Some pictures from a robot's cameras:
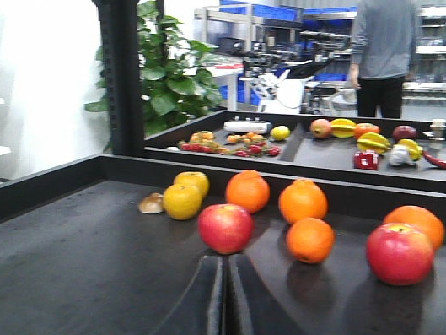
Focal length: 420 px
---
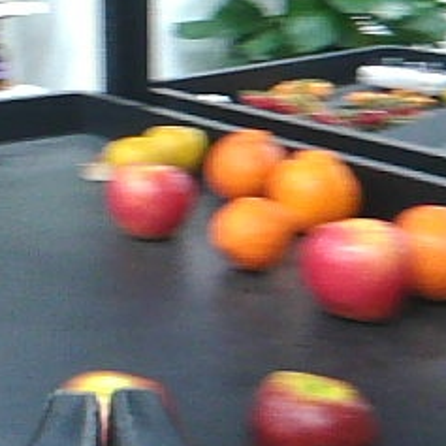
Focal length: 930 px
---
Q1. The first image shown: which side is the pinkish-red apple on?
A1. Right

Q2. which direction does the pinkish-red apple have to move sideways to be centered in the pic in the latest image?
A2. Left

